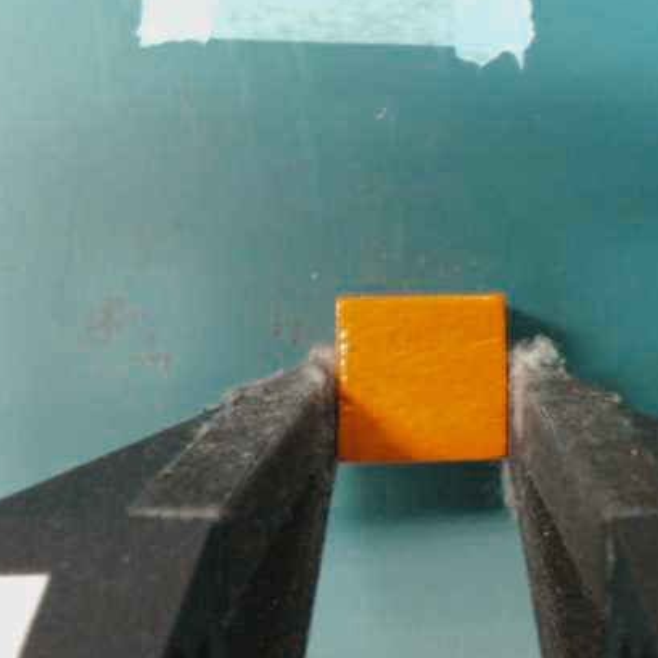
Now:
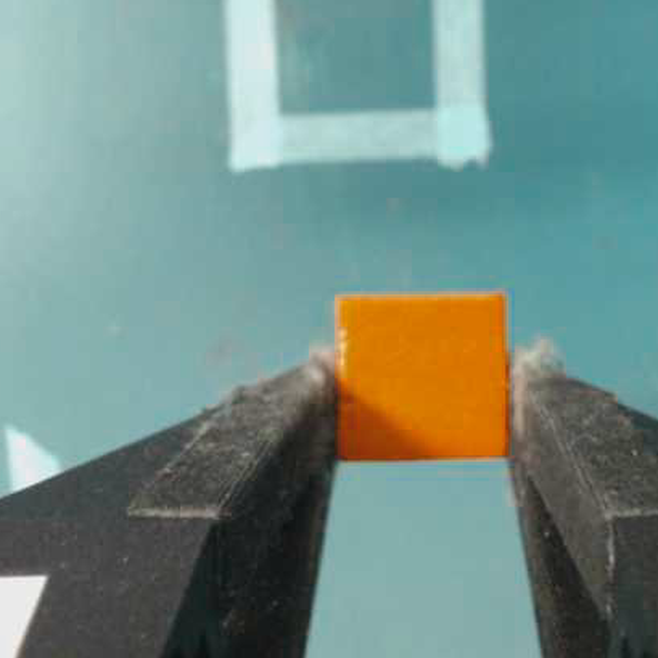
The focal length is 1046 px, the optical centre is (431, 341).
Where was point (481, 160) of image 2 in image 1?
[521, 57]
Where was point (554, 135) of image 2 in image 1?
[630, 28]
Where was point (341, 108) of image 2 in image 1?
out of view
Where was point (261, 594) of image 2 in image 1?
on the gripper
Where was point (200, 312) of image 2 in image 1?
[79, 261]
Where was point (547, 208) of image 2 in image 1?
[614, 135]
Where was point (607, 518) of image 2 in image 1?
on the gripper
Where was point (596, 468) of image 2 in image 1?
on the gripper
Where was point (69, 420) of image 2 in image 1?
out of view
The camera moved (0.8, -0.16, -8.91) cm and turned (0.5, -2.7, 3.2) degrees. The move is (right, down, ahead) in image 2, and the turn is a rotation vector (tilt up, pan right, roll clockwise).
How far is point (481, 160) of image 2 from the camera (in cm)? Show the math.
Match in image 1: (521, 57)
Lens distortion: small
Corrected for the turn = (521, 57) rotated by (-0.5, 2.7, -3.2) degrees = (555, 59)
Shift in y = 59 − 160 = -101 px
Pixels from centre = 59 − 341 = -282 px
Depth = (focal length × move down − pixels from centre × move ahead) / shift = (1046 × (-0.16) − (-282) × (-8.91)) / (-101) = (-167.36 − 2512.62) / (-101) = -2679.98 / (-101) = 26.5 cm
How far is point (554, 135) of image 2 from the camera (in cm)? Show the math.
Match in image 1: (630, 28)
Lens distortion: small
Corrected for the turn = (630, 28) rotated by (-0.5, 2.7, -3.2) degrees = (663, 23)
Shift in y = 23 − 135 = -112 px
Pixels from centre = 23 − 341 = -318 px
Depth = (focal length × move down − pixels from centre × move ahead) / shift = (1046 × (-0.16) − (-318) × (-8.91)) / (-112) = (-167.36 − 2833.38) / (-112) = -3000.74 / (-112) = 26.8 cm
